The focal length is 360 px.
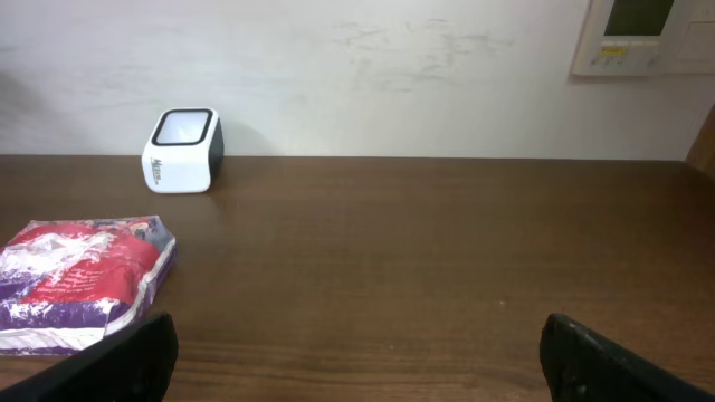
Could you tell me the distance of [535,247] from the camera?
0.409 meters

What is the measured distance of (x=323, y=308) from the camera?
12.88 inches

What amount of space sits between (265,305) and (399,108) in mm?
392

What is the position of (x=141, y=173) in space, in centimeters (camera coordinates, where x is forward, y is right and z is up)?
(57.2, -33.8, 4.1)

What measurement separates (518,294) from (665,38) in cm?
49.5

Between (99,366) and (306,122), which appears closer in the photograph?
(99,366)

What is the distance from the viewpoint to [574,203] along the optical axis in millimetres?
493

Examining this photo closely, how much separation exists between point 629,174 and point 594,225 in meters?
0.204

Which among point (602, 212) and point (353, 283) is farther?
point (602, 212)

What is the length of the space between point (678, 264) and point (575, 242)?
98 millimetres

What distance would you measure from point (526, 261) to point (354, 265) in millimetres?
183

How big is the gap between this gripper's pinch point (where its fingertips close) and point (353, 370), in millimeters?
202

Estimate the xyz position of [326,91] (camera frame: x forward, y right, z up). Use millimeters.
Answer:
(580, -44, 174)

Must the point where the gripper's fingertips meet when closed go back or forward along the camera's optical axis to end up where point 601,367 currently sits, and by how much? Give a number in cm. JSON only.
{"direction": "back", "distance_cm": 2.3}

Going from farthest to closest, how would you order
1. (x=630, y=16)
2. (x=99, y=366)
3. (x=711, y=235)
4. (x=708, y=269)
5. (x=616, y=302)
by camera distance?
1. (x=630, y=16)
2. (x=711, y=235)
3. (x=708, y=269)
4. (x=616, y=302)
5. (x=99, y=366)

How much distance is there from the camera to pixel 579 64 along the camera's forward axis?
1.829ft

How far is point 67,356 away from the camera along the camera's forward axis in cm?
28.2

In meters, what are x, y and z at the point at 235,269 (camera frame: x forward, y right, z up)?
(0.373, -0.123, -0.072)

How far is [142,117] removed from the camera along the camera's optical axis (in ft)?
1.974

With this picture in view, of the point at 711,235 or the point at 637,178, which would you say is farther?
the point at 637,178

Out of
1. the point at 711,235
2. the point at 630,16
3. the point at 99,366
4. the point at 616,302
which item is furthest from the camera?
the point at 630,16

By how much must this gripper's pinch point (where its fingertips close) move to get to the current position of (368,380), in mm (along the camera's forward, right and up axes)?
(172, 10, -99)

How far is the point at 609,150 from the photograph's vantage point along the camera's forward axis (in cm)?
62.8

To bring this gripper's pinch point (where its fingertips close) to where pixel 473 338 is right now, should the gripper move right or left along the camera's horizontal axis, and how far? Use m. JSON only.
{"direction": "right", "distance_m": 0.099}

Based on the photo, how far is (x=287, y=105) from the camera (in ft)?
1.941

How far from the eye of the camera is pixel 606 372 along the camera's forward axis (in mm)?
71

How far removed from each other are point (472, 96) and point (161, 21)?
0.487 meters
